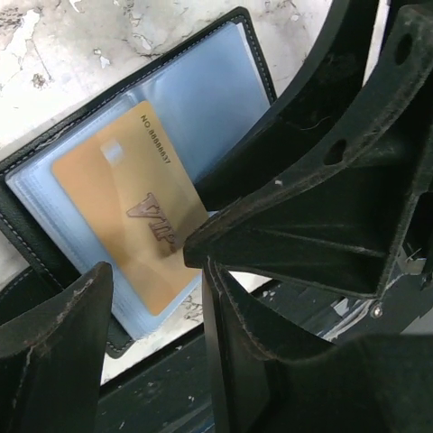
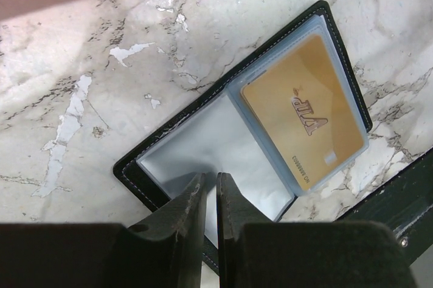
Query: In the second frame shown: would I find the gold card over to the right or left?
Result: Right.
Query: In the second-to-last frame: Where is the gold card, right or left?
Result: Left.
